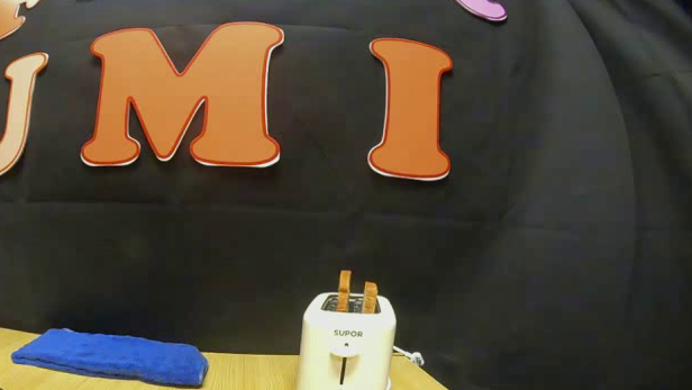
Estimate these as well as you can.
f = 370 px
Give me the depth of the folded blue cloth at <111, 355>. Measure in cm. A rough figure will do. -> 47 cm
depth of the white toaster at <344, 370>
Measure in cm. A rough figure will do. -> 41 cm
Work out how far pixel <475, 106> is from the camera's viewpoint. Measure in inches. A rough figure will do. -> 26 in
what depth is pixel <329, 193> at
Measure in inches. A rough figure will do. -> 25 in
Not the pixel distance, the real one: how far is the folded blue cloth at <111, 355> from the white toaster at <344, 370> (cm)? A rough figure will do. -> 42 cm
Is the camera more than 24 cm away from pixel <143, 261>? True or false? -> true
